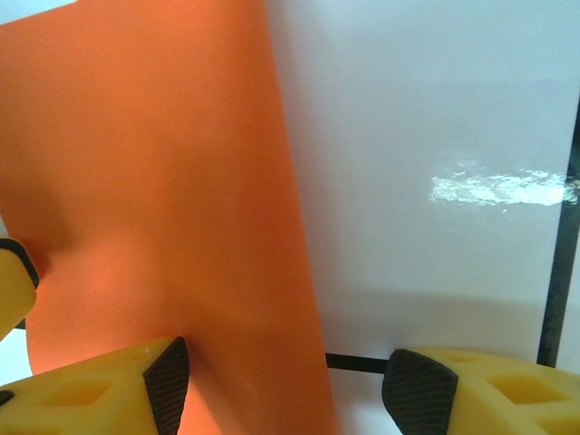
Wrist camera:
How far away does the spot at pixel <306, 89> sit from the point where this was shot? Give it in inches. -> about 2.8 inches
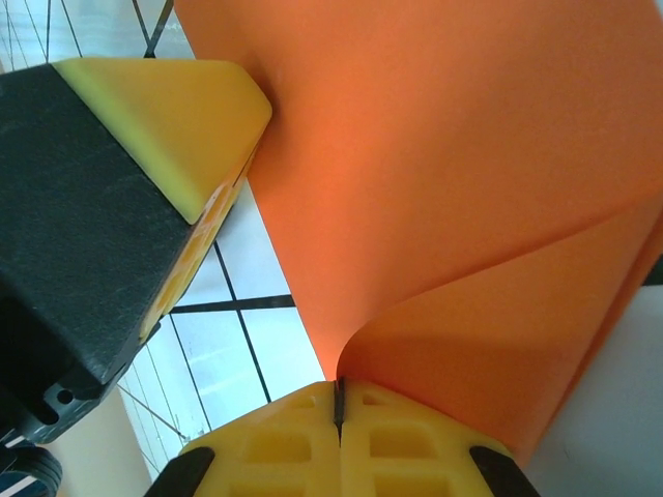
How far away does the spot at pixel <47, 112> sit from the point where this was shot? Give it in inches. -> about 2.7 inches
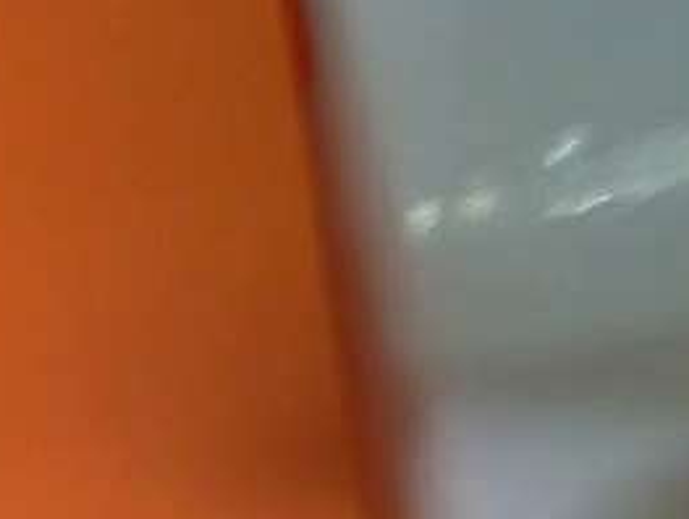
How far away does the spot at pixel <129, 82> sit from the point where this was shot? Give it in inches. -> about 4.8 inches
